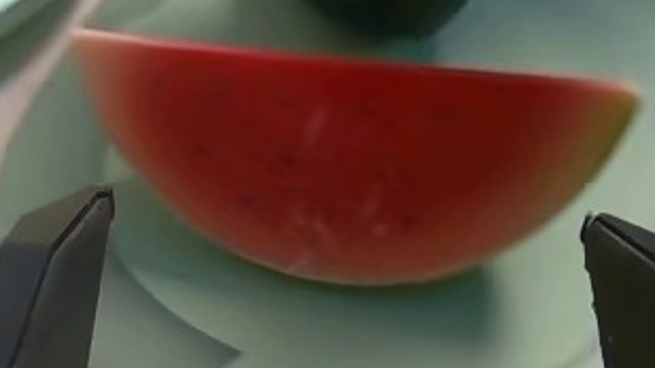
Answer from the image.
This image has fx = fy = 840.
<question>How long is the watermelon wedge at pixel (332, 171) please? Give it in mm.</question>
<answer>~111 millimeters</answer>
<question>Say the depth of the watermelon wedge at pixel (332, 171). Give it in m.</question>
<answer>~0.199 meters</answer>
